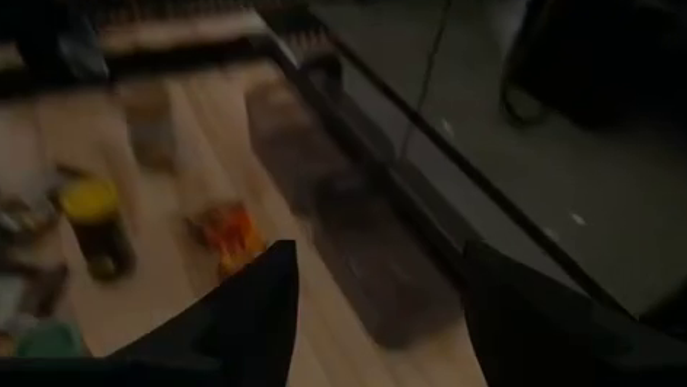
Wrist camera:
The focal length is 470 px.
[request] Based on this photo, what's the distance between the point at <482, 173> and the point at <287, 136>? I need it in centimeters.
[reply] About 155.6 centimeters.
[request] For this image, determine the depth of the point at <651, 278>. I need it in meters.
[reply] About 1.732 meters.
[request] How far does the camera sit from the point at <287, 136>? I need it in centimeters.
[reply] About 65.0 centimeters.
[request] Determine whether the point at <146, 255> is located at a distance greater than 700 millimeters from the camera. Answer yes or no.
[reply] No.
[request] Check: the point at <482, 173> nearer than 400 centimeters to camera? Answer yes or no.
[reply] Yes.
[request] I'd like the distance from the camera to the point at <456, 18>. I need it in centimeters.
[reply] About 323.6 centimeters.
